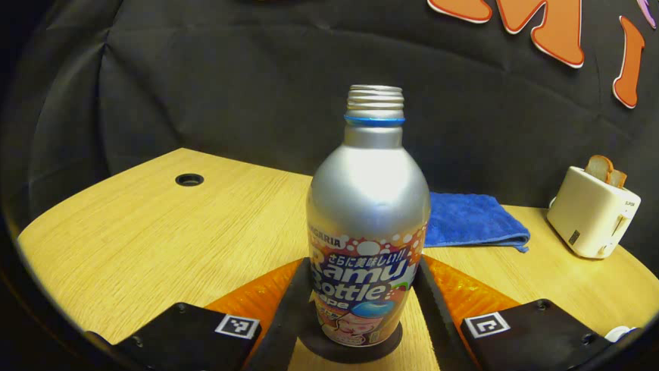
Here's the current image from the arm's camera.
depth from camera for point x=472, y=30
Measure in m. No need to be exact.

0.26 m

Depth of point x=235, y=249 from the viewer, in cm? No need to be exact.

23 cm

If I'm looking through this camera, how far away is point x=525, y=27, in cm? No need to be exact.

22 cm

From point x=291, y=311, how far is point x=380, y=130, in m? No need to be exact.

0.10 m

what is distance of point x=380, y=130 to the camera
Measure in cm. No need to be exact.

9 cm

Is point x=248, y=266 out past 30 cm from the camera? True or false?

false

